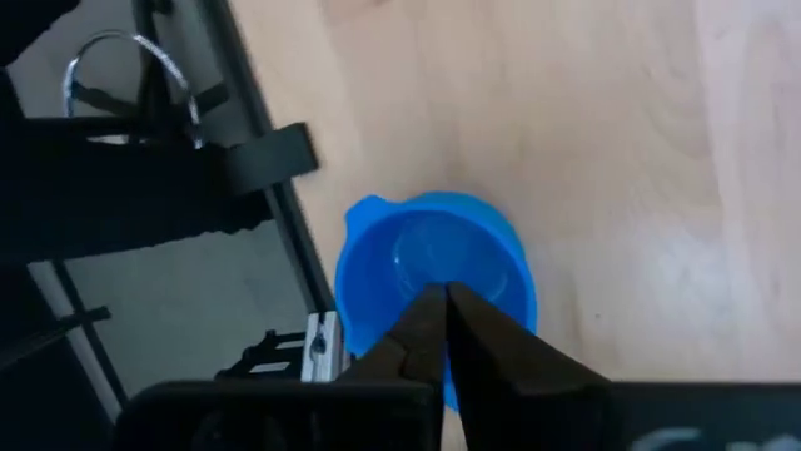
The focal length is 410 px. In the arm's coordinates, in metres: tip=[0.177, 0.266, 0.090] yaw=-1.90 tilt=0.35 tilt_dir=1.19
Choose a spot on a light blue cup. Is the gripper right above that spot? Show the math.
Light blue cup: at (441, 238)
Where the gripper would land: (490, 207)
Offset right in the image ≈ -0.022 m
Offset up in the image ≈ -0.018 m
Image right, in the arm's axes = (cos(yaw), sin(yaw)) = (cos(-1.90), sin(-1.90)) = (-0.323, -0.946)
Image up, in the arm's axes = (-sin(yaw), cos(yaw)) = (0.946, -0.323)
Move = offset right × image right + offset up × image up = -0.022 × (-0.323, -0.946) + (-0.018) × (0.946, -0.323) = (-0.010, 0.027) m
Target = tip + move = (0.177, 0.266) + (-0.010, 0.027) = (0.167, 0.293) m
Distance to move = √((-0.010)² + 0.027²) = 0.029 m
Lined up (within 0.02 m)? 0.029 ≥ 0.02, so no
